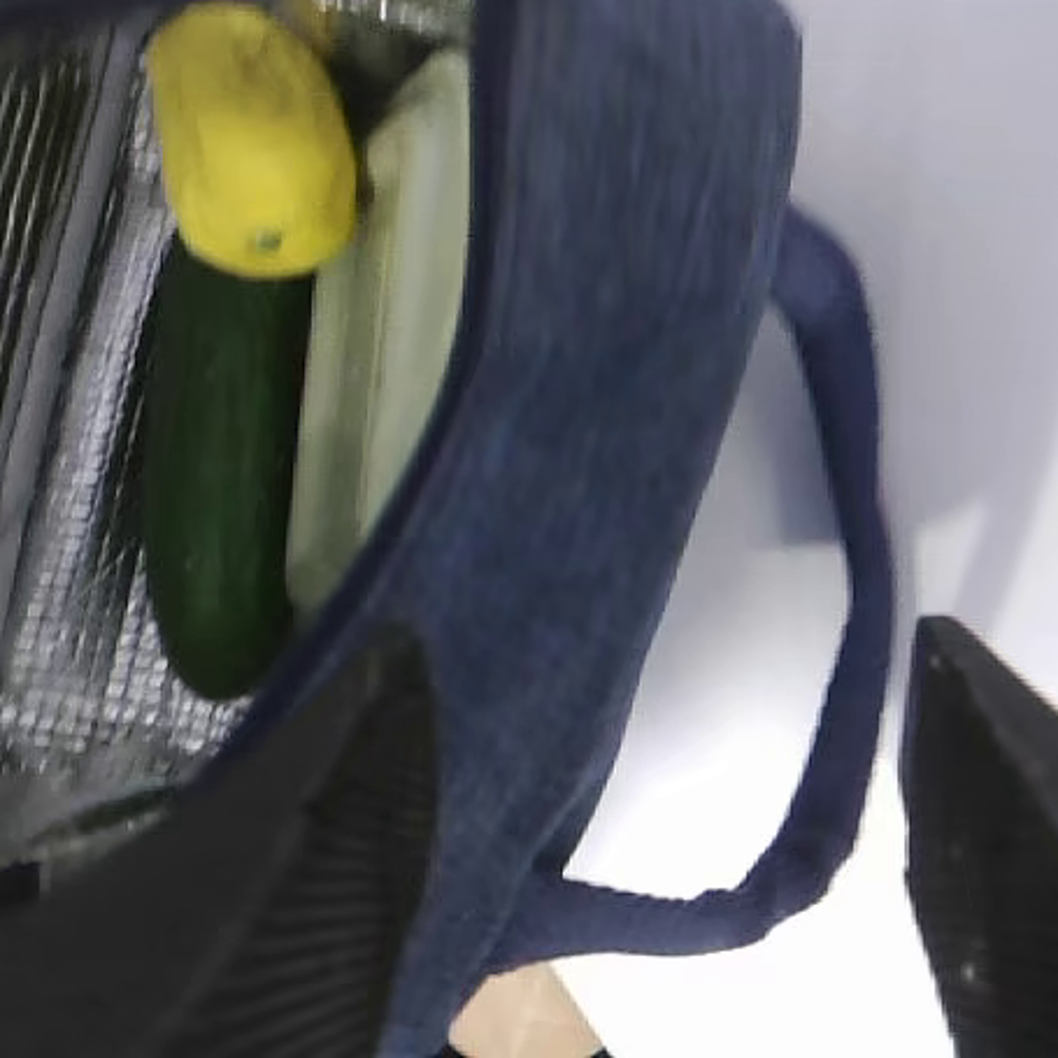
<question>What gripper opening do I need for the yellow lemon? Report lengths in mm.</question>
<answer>41 mm.</answer>
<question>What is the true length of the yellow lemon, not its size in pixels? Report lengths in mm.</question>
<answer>63 mm.</answer>
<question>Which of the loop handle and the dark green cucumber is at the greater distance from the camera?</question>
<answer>The dark green cucumber.</answer>
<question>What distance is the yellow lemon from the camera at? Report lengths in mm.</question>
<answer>255 mm.</answer>
